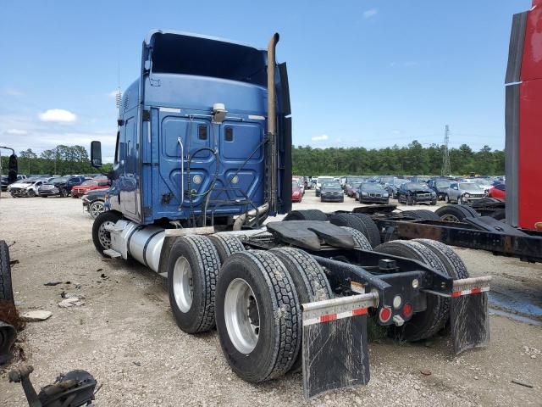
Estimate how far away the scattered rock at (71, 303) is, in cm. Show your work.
Opposite edges: (57, 304), (83, 300)
True size ≈ 33.1 cm
Size in pixels = √((83 − 57)² + (304 − 300)²) = 26 px
Focal length ≈ 440 px
Distance = focal length × true size / size in pixels = 440 × 33.1 / 26 = 560.2 cm
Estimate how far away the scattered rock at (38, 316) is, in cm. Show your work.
Opposite edges: (21, 316), (52, 314)
True size ≈ 35.1 cm
Size in pixels = √((52 − 21)² + (316 − 314)²) = 31 px
Distance = focal length × true size / size in pixels = 440 × 35.1 / 31 = 498.2 cm
